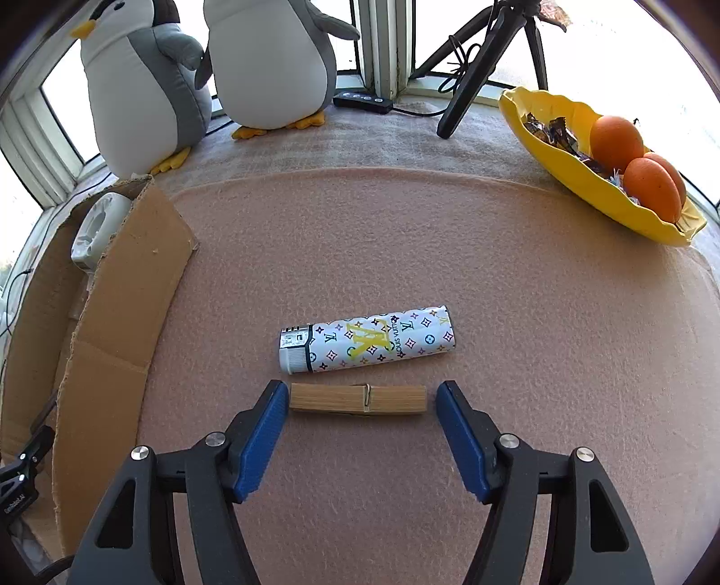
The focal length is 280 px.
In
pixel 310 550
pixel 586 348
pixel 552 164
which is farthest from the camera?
pixel 552 164

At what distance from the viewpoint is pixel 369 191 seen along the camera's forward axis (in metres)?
0.177

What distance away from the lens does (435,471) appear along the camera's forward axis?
0.105 metres

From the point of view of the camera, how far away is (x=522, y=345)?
0.125 m

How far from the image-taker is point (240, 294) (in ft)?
0.489

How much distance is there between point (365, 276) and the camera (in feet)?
0.484

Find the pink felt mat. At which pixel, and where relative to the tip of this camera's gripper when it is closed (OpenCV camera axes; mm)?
(517, 288), offset (87, -50, 10)

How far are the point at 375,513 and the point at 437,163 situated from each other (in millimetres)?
233

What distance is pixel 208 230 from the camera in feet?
0.574

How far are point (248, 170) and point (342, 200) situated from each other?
10.5 centimetres

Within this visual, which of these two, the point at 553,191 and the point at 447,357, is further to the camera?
the point at 553,191

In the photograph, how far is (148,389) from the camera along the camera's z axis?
0.415 feet

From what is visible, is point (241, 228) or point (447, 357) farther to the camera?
point (241, 228)

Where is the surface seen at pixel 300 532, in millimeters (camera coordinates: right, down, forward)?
(-28, 99, 95)

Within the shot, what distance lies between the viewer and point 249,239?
167mm

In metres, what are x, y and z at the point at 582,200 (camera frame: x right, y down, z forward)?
(0.192, -0.098, 0.170)

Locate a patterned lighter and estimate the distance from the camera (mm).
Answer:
(366,340), 122 mm

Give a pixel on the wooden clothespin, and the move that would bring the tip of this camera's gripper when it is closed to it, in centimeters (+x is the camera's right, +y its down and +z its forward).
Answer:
(357, 398), offset (-0.3, -0.2, -1.9)

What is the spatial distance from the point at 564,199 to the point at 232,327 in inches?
10.29

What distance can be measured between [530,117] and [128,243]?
0.335 m
